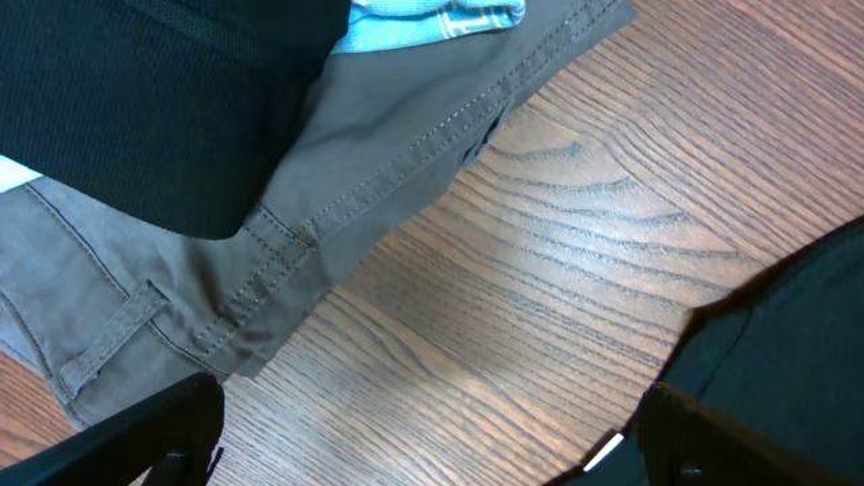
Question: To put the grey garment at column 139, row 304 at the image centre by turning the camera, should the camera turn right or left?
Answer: Left

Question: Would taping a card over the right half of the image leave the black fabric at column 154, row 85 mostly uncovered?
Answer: Yes

